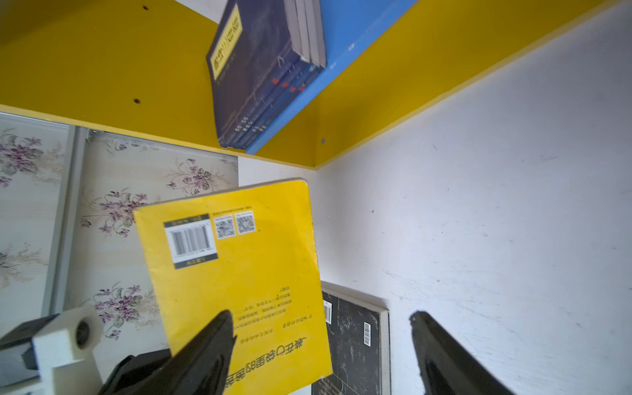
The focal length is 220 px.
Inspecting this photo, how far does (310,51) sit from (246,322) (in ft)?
0.760

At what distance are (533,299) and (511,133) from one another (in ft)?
0.457

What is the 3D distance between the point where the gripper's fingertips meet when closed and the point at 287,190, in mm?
128

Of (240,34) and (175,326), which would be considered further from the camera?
(240,34)

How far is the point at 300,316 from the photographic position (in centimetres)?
22.4

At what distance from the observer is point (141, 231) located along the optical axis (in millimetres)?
177

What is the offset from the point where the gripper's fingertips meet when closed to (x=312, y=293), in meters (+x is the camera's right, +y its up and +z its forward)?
(-0.007, -0.043, 0.132)

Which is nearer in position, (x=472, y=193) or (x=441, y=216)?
(x=472, y=193)

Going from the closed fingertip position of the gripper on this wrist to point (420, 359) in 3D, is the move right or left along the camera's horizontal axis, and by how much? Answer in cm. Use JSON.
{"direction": "right", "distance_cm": 4.1}

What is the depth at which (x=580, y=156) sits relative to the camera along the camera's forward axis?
173mm

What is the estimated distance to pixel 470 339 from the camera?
221 millimetres

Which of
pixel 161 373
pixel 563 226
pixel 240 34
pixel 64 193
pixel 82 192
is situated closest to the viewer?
pixel 161 373

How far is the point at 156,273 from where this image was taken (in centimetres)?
18.3

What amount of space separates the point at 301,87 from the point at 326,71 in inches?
1.13

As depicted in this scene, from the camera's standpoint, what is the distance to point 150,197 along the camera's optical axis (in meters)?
0.638

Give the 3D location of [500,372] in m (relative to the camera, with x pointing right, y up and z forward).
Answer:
(0.165, -0.151, 0.202)

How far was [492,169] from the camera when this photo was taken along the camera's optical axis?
0.709ft

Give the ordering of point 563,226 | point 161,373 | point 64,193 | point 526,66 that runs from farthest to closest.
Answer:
point 64,193
point 526,66
point 563,226
point 161,373

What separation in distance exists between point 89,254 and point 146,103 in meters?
0.509

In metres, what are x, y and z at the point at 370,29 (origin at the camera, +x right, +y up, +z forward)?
(0.037, 0.115, 0.163)

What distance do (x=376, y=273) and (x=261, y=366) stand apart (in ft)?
0.568

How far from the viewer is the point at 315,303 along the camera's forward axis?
0.228 metres

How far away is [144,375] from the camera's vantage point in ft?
0.646

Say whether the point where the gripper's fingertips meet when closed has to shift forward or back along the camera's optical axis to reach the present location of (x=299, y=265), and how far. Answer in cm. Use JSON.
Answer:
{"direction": "forward", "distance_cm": 12.4}

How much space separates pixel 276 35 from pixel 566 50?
0.793ft

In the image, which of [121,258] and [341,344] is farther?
[121,258]

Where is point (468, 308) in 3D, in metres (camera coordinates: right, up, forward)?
(0.150, -0.107, 0.224)
